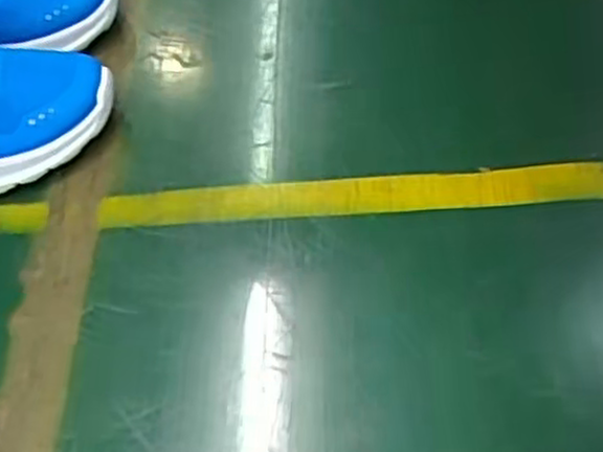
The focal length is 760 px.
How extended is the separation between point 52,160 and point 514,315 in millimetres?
282

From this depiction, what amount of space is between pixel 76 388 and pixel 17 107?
0.17 m

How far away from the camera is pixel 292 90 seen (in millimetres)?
498

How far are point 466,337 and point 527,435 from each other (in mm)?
54

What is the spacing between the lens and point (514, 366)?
39.2cm

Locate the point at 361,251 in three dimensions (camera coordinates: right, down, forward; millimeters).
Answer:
(35, 13, 435)

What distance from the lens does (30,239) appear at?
458 millimetres

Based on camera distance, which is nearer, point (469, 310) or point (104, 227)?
point (469, 310)

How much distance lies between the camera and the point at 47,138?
0.46m

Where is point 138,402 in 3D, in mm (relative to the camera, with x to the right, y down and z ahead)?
(-80, 86, 407)

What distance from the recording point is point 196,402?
40.4 centimetres

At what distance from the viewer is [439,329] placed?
406 millimetres

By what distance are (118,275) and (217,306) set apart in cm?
6.2

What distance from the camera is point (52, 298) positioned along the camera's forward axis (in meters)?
0.44

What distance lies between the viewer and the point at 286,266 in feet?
1.42

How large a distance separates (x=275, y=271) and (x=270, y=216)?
0.04 meters

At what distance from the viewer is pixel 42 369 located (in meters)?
0.42

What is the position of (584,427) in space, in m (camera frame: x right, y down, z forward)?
(0.139, 0.097, 0.380)

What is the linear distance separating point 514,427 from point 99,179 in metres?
0.28

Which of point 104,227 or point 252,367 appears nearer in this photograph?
point 252,367
